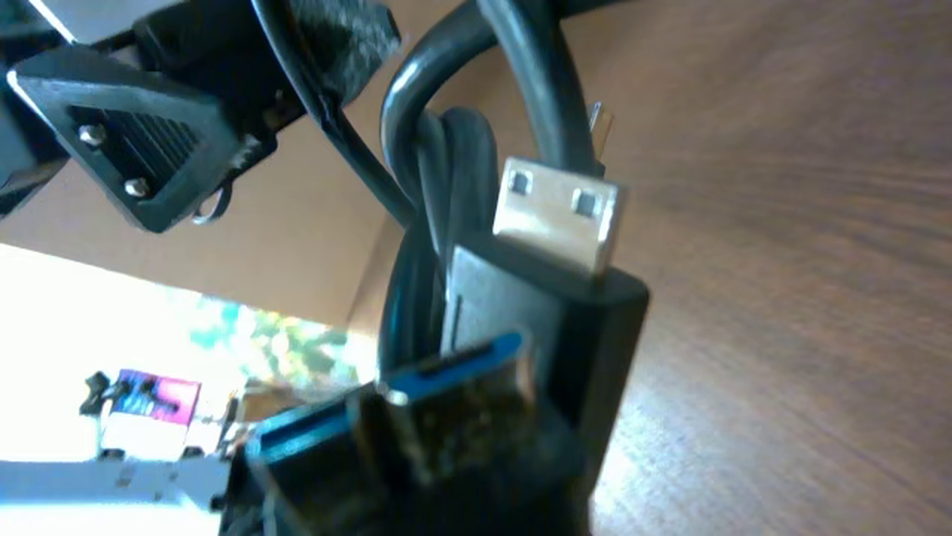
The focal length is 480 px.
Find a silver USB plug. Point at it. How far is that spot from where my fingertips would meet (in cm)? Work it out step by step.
Where the fingertips would meet: pixel (471, 443), depth ≈ 9.5 cm
Silver USB plug: pixel (554, 209), depth ≈ 9.1 cm
Forward = object depth - fingertip depth = 9.1 - 9.5 = -0.4 cm
Right of the fingertips ≈ 1.6 cm
Down from the fingertips ≈ -4.6 cm
Straight-line distance = √(forward² + right² + down²) = √((-0.4)² + 1.6² + (-4.6)²) = 4.9 cm
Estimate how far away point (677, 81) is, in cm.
31.8
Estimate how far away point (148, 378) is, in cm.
216.5
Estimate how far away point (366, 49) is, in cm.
19.0
